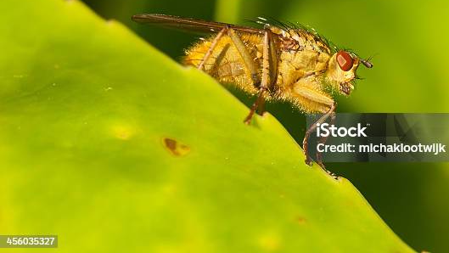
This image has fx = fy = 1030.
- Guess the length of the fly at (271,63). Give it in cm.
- around 1 centimeter
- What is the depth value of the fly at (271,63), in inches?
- around 2 inches
